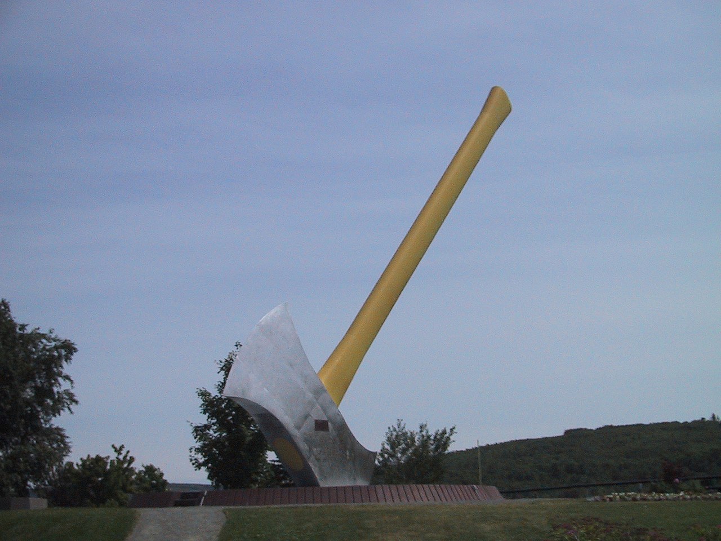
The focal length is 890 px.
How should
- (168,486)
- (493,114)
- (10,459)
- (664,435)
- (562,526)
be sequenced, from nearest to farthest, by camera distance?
1. (562,526)
2. (493,114)
3. (10,459)
4. (168,486)
5. (664,435)

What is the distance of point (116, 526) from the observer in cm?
1825

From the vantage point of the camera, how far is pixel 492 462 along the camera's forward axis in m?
49.2

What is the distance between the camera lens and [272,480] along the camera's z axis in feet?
104

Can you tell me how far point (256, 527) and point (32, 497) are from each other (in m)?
15.2

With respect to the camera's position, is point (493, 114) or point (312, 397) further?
point (493, 114)

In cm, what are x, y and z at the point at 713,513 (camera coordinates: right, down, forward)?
(739, 507, 1862)

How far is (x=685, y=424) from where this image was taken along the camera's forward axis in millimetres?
55125

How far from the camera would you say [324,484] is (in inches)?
816

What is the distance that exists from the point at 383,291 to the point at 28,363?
17722mm

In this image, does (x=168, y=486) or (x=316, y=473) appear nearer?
(x=316, y=473)

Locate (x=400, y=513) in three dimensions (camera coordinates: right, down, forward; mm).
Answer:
(823, 5026, 18469)

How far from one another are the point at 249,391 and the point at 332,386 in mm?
2794

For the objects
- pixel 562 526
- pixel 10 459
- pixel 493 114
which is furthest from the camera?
pixel 10 459

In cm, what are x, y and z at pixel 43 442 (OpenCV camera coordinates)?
(-1241, 673, 3484)

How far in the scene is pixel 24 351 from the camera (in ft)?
113

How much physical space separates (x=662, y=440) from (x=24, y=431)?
3447cm

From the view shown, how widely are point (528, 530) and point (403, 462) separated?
16526 millimetres

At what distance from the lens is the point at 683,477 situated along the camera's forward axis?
89.4 feet

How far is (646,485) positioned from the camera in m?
24.8

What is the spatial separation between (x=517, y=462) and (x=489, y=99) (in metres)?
26.6

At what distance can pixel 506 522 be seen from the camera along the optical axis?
59.0 ft
